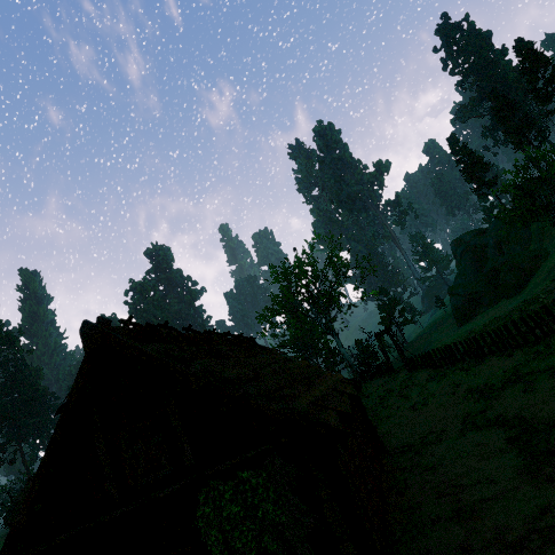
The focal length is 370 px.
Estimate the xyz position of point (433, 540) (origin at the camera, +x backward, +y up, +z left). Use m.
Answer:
(-8.54, -6.21, -3.69)

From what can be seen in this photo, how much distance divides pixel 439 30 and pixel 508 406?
8592 cm

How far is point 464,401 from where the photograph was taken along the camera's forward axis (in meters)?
17.2

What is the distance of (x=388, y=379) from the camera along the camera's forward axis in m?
30.1

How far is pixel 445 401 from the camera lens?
61.4 feet

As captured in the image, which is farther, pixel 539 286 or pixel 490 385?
pixel 539 286

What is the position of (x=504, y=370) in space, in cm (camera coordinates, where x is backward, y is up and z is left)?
(-1666, -429, -1049)

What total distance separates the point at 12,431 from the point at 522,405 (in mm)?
85177

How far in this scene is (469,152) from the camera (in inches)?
2402

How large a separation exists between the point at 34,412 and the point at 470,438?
87.1 m

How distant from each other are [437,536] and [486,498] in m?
1.75

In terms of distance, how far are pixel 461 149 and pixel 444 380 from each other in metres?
53.7

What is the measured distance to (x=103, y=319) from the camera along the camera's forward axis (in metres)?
9.28

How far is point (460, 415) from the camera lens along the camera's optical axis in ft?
54.6

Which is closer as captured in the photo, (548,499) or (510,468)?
(548,499)

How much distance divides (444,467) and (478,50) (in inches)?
3329

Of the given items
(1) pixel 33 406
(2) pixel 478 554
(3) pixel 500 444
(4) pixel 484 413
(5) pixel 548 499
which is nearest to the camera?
(2) pixel 478 554

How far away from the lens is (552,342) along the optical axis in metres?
15.0

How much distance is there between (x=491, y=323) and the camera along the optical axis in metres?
31.0

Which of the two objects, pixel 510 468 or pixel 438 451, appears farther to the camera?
pixel 438 451

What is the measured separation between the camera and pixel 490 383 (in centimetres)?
1659

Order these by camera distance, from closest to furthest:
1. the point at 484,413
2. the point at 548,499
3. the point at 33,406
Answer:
the point at 548,499
the point at 484,413
the point at 33,406

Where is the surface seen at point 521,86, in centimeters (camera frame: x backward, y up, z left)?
(-6534, 3444, -4419)
